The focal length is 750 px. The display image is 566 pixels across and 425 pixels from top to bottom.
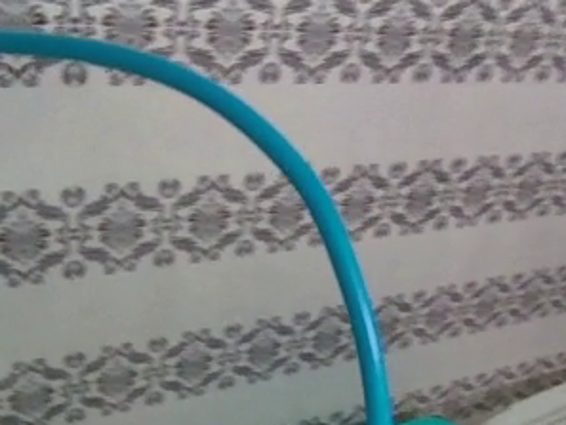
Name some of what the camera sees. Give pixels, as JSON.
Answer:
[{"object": "blue cable", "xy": [324, 206]}]

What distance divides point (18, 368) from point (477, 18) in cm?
40.4

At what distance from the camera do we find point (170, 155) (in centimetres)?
49.1

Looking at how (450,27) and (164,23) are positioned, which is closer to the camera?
(164,23)

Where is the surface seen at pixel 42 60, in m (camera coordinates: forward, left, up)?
(0.427, 0.129, 0.083)

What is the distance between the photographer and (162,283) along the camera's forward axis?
54.1 cm

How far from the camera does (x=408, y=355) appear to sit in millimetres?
708

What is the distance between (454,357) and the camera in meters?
0.742

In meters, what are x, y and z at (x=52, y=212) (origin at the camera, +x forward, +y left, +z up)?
(0.478, 0.140, -0.001)

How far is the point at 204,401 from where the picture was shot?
24.52 inches

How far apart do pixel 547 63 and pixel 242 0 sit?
266 mm

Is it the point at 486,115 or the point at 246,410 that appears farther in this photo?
the point at 246,410

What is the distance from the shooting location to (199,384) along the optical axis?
609 millimetres

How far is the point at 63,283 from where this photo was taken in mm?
508

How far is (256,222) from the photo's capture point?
0.547m

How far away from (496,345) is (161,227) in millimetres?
412

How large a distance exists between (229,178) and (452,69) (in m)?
0.183

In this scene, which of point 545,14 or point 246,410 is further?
point 246,410
